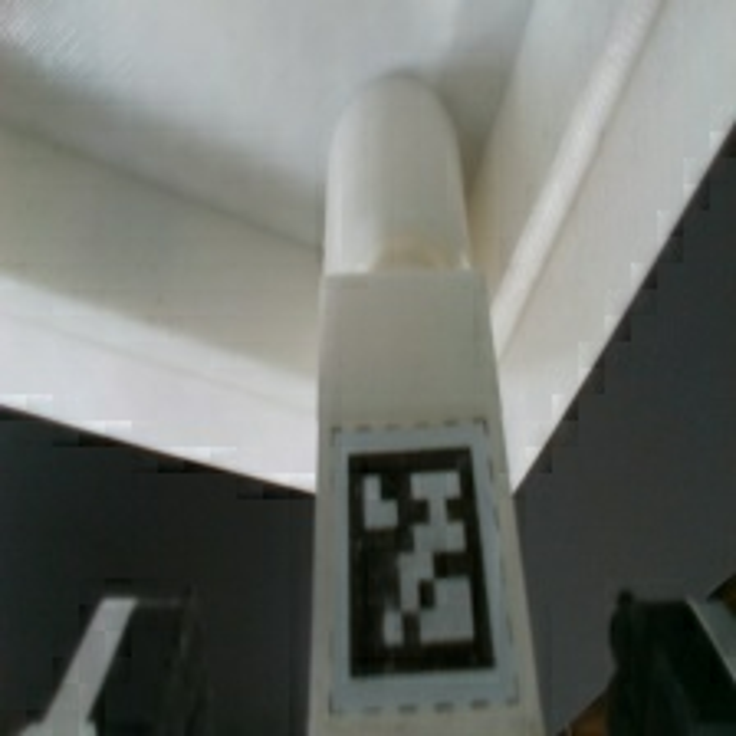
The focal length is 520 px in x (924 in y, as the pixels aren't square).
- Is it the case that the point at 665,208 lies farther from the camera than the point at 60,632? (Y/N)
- N
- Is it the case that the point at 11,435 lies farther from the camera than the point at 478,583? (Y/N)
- Y
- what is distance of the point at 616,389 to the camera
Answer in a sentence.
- Its depth is about 17.1 centimeters.
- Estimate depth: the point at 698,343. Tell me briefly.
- Estimated at 16.3 centimeters.
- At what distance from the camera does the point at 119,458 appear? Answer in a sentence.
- It's 18.4 centimeters away.
